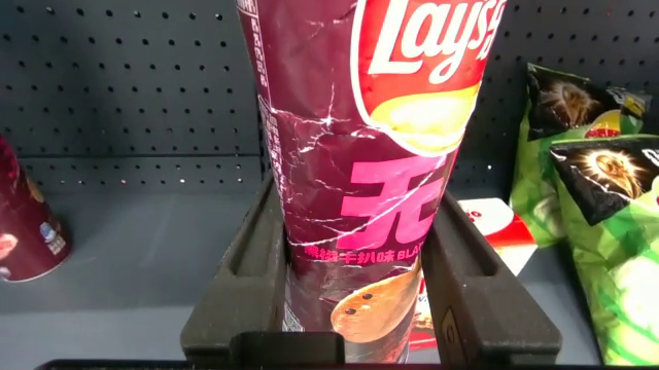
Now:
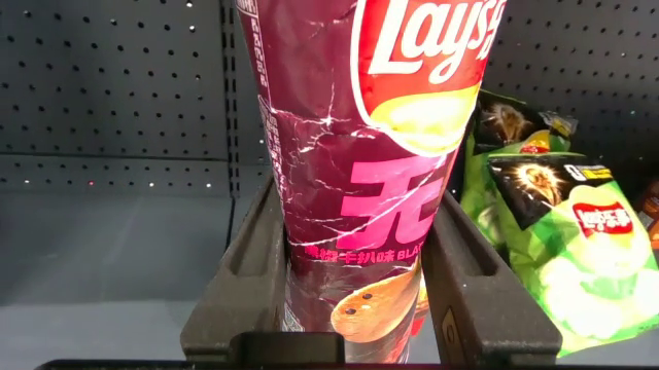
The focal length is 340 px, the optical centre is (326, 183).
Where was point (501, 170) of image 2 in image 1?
[567, 158]
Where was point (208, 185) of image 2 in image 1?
[240, 181]
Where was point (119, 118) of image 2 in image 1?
[148, 116]
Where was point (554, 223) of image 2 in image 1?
[633, 218]
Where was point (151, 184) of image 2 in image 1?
[183, 182]
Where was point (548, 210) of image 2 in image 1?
[625, 203]
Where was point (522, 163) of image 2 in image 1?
[591, 150]
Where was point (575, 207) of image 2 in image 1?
[657, 199]
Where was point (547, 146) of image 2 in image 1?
[617, 128]
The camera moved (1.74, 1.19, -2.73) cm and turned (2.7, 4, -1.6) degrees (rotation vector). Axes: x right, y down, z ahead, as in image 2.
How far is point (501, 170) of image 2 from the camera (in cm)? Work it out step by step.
Same point in image 1: (567, 158)
Lens distortion: small
Corrected for the turn = (567, 158) rotated by (-2.7, -4, 1.6) degrees = (533, 181)
Shift in x = 533 − 501 = 32 px
Pixels from centre = 533 − 326 = 207 px
Depth = (focal length × move right − pixels from centre × move ahead) / shift = (340 × 1.74 − 207 × (-2.73)) / 32 = (591.6 − (-565.11)) / 32 = 1156.71 / 32 = 36.1 cm
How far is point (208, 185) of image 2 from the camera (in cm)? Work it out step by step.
Same point in image 1: (240, 181)
Lens distortion: small
Corrected for the turn = (240, 181) rotated by (-2.7, -4, 1.6) degrees = (214, 194)
Shift in y = 194 − 185 = 9 px, too small to triangulate
Depth by eye ≈ 45.4 cm
